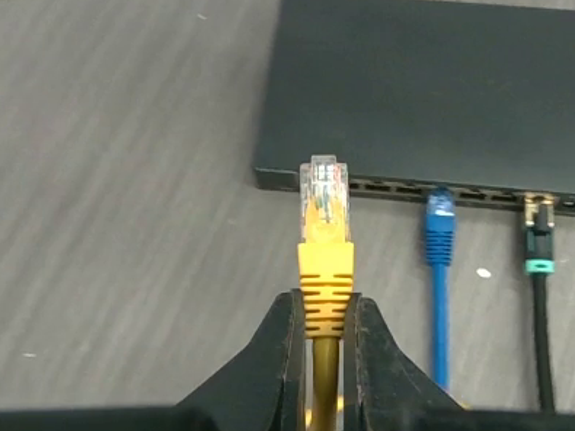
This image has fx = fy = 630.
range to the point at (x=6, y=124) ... 33.7 centimetres
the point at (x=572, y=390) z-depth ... 25.8 centimetres
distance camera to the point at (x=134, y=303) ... 29.3 centimetres
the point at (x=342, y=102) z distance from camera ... 29.4 centimetres
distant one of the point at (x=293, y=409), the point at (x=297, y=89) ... The point at (x=297, y=89)
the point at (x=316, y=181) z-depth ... 15.0 centimetres
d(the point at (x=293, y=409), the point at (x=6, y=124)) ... 29.4 centimetres
